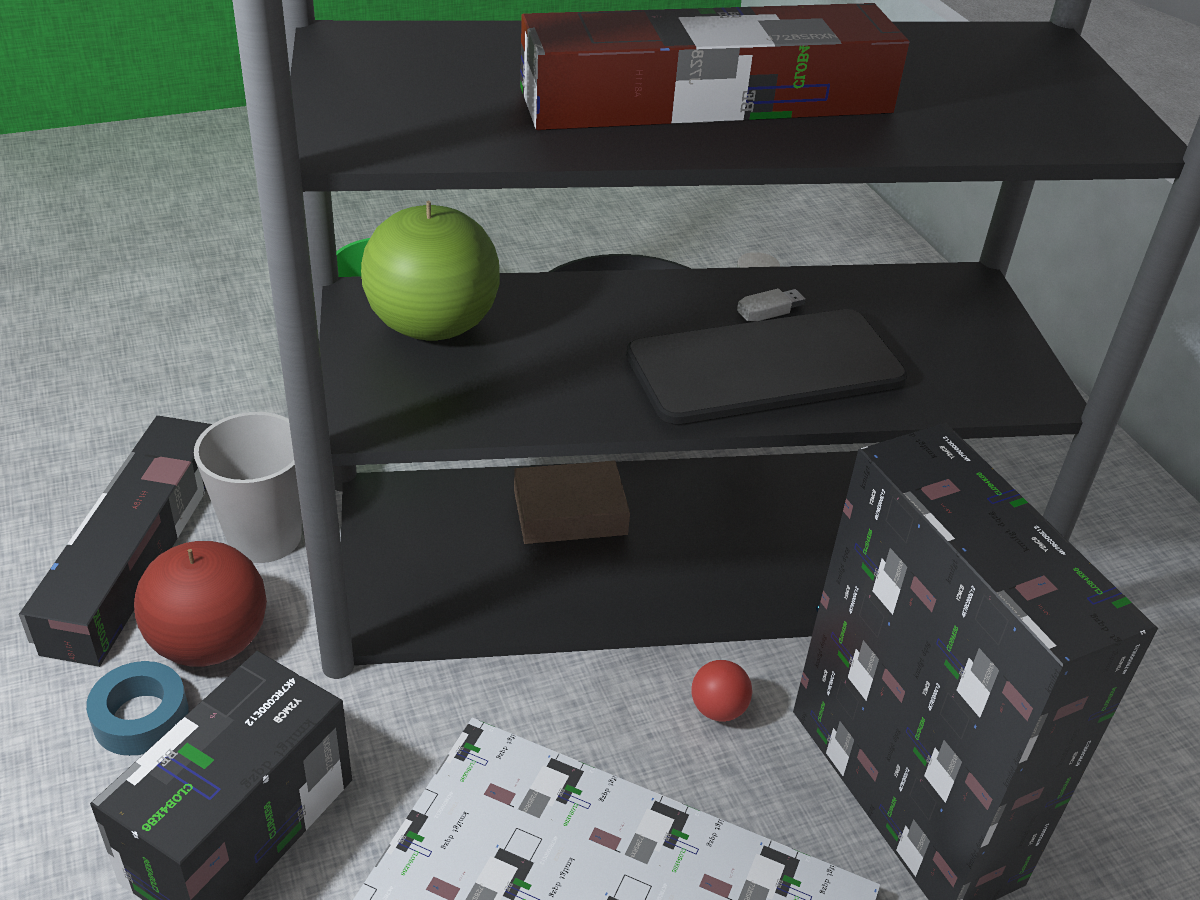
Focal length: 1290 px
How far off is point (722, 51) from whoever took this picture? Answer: The distance between the lens and point (722, 51) is 0.612 metres.
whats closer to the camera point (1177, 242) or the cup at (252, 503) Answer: Of point (1177, 242) and the cup at (252, 503), the lower depth value goes to point (1177, 242).
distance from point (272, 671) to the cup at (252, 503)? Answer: Point (272, 671) and the cup at (252, 503) are 0.150 metres apart.
